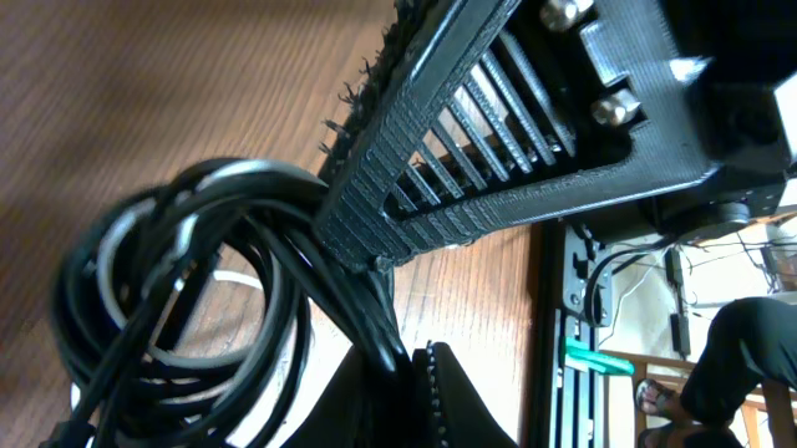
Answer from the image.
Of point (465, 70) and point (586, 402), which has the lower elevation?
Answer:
point (586, 402)
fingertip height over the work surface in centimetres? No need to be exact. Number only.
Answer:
15
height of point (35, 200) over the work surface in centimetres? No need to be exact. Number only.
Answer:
0
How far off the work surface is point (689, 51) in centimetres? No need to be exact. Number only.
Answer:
21
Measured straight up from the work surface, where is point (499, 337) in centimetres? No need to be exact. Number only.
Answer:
0
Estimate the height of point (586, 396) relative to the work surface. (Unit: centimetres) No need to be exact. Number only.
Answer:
2
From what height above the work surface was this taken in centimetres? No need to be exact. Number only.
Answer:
23
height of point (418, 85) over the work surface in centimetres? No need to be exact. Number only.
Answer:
19
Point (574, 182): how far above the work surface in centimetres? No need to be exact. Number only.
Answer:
19
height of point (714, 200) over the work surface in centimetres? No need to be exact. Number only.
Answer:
14
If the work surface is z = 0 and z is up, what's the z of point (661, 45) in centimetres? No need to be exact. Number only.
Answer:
21
